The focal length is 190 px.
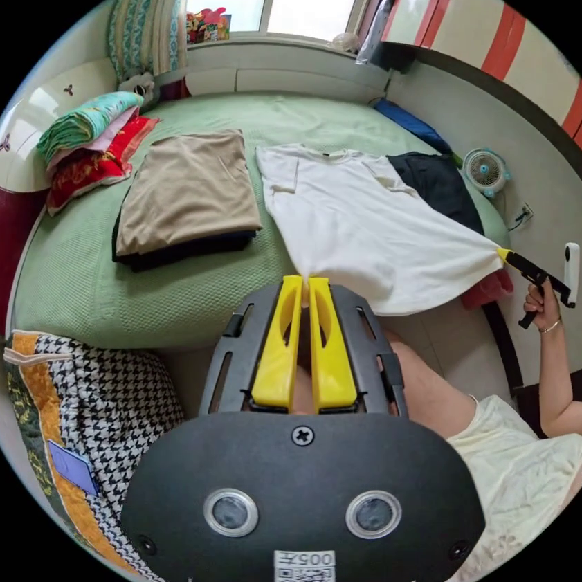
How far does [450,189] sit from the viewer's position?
51.6 cm

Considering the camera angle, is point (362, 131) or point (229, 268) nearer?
point (229, 268)

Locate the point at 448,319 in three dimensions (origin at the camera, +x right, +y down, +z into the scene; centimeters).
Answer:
(106.5, 19.8, 105.4)

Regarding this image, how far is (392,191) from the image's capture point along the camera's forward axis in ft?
1.844

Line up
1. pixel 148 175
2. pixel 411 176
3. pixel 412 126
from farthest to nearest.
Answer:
pixel 412 126
pixel 411 176
pixel 148 175

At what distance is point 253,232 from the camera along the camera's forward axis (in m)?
0.428

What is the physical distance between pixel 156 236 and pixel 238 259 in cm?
18.5

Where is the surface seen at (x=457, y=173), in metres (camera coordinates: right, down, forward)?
(0.713, -0.518, 0.556)

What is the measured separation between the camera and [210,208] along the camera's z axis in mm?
395

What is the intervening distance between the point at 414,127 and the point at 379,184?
1.238 meters

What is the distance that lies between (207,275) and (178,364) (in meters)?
0.634

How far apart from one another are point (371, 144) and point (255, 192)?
0.726 m

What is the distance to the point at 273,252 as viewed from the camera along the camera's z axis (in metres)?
0.450

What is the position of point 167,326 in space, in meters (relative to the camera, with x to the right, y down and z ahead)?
(-0.266, 0.074, 0.370)

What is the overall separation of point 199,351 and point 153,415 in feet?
1.256

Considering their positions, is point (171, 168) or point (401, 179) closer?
point (171, 168)

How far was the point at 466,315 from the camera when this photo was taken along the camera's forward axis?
108.8 cm

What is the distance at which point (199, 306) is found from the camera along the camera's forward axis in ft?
1.259

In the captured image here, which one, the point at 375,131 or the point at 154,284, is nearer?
the point at 154,284

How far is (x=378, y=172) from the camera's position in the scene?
0.603 metres

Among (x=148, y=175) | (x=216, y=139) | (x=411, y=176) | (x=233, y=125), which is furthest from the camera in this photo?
(x=233, y=125)

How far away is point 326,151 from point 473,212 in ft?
2.053

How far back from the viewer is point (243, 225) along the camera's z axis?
0.405 meters
